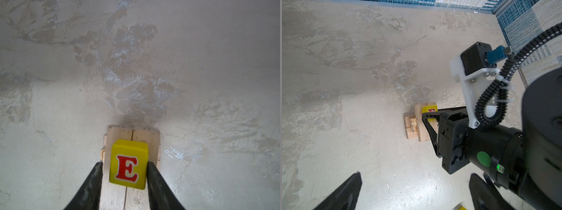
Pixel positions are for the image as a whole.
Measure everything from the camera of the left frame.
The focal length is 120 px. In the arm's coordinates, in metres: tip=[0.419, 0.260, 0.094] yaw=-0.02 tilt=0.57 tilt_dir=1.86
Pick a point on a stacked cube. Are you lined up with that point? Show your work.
Stacked cube: at (128, 164)
Spot straight below the gripper: (123, 170)
Offset right in the image ≈ 0.004 m
Offset up in the image ≈ 0.006 m
Image right, in the arm's axes = (cos(yaw), sin(yaw)) = (cos(-0.02), sin(-0.02)) = (1.000, -0.020)
Image up, in the arm's axes = (-sin(yaw), cos(yaw)) = (0.020, 1.000)
Move = offset right × image right + offset up × image up = 0.004 × (1.000, -0.020) + 0.006 × (0.020, 1.000) = (0.004, 0.006) m
New position = tip + move = (0.419, 0.260) + (0.004, 0.006) = (0.423, 0.266) m
Length of the move = √(0.004² + 0.006²) = 0.007 m
Lined up (within 0.02 m)? 0.007 < 0.02, so yes
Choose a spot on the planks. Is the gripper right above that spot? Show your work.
Planks: at (116, 134)
Spot straight below the gripper: (123, 170)
Offset right in the image ≈ -0.009 m
Offset up in the image ≈ 0.024 m
Image right, in the arm's axes = (cos(yaw), sin(yaw)) = (cos(-0.02), sin(-0.02)) = (1.000, -0.020)
Image up, in the arm's axes = (-sin(yaw), cos(yaw)) = (0.020, 1.000)
Move = offset right × image right + offset up × image up = -0.009 × (1.000, -0.020) + 0.024 × (0.020, 1.000) = (-0.009, 0.024) m
New position = tip + move = (0.419, 0.260) + (-0.009, 0.024) = (0.410, 0.284) m
Length of the move = √((-0.009)² + 0.024²) = 0.026 m
Lined up (within 0.02 m)? 0.026 ≥ 0.02, so no
